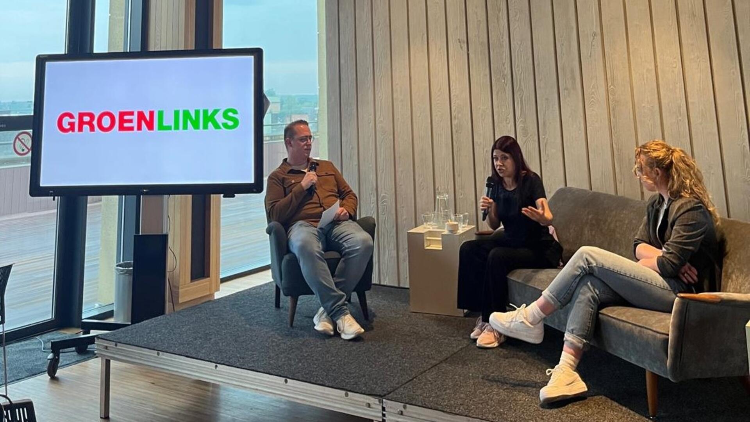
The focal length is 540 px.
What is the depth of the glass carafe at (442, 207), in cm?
377.3
